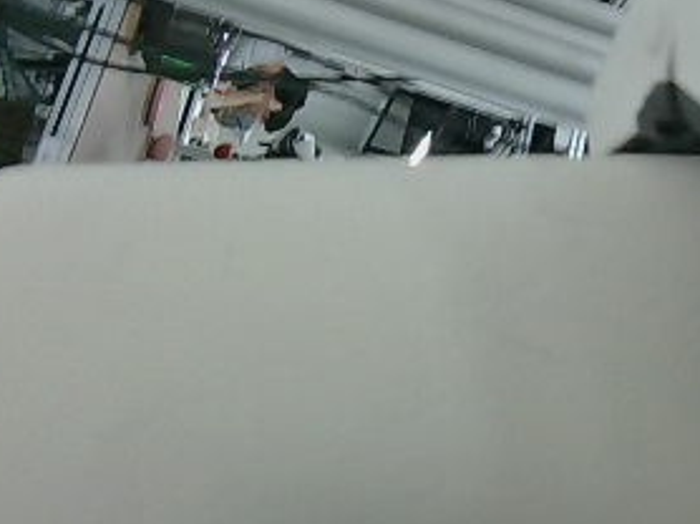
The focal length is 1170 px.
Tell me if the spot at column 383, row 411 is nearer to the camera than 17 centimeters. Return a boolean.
true
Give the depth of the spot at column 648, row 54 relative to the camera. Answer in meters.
0.109 meters
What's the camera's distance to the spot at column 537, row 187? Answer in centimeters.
10.8 centimeters
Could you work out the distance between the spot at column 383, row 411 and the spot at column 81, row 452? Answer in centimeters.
2.9 centimeters
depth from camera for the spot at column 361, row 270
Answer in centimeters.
10.7 centimeters
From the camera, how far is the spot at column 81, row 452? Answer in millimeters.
111 millimeters
